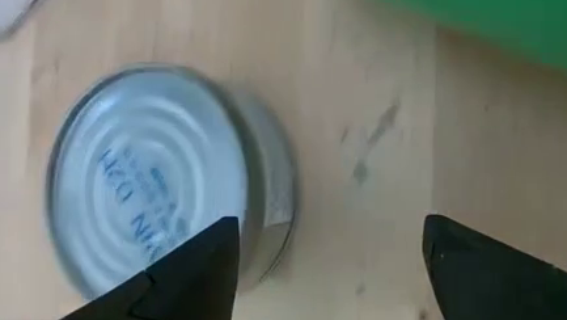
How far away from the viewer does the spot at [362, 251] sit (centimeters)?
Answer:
It's 13.9 cm away.
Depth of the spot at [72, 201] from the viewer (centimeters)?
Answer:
I'd say 14.2 cm.
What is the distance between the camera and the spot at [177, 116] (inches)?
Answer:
The spot at [177, 116] sits about 5.1 in away.
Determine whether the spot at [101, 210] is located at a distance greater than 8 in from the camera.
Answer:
No
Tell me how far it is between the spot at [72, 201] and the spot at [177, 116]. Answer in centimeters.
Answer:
Looks like 4.8 cm.
